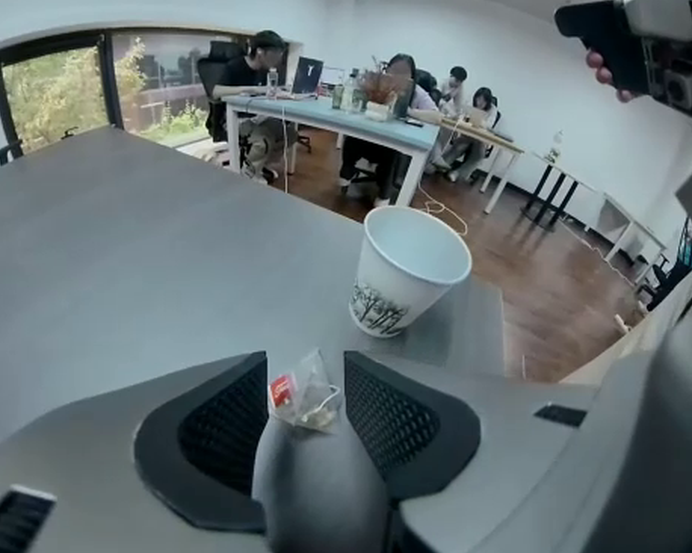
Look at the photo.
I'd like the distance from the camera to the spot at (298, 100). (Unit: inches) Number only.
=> 41.3
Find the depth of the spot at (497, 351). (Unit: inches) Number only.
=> 7.9
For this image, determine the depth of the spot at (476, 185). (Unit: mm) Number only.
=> 2872
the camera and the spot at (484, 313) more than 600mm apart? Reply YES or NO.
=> NO
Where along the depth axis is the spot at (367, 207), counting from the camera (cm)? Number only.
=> 176.1
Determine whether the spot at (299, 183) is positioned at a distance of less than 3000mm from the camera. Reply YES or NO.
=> YES
